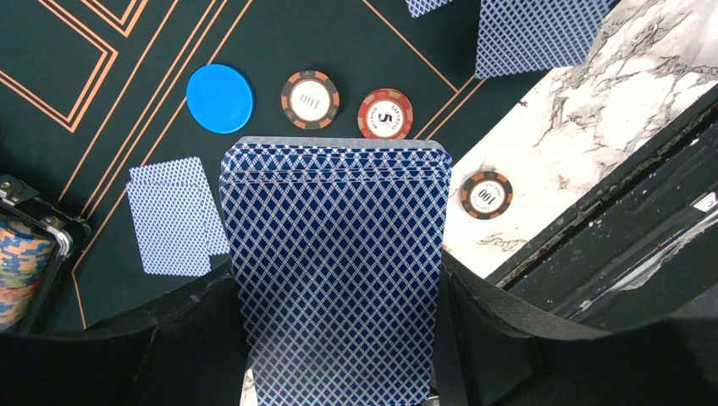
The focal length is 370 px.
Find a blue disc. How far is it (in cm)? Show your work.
Pixel: (220, 97)
Edges: (220, 64), (220, 133)
Span in the image = 133 − 64 = 69 px
Physical span ≈ 4.9 cm
Distance = focal length × physical span ÷ span in the image = 370 × 4.9 ÷ 69 = 26.3 cm
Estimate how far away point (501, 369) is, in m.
0.07
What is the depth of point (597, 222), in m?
0.30
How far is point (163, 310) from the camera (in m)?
0.08
